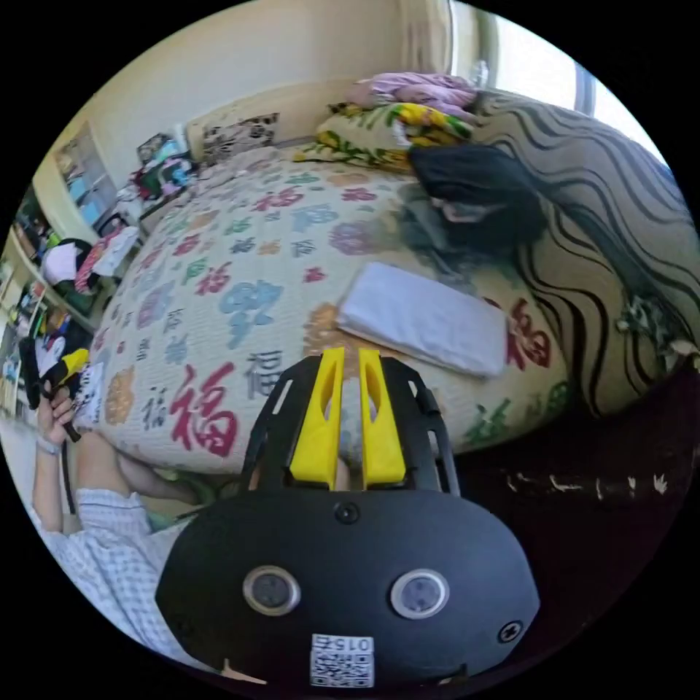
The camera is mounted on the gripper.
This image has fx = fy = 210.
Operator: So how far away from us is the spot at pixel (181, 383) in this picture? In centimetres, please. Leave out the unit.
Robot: 40.5
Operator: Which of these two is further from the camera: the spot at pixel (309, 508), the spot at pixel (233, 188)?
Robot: spot at pixel (233, 188)
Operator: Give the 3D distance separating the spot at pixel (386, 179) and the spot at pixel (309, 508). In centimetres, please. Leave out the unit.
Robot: 120.0
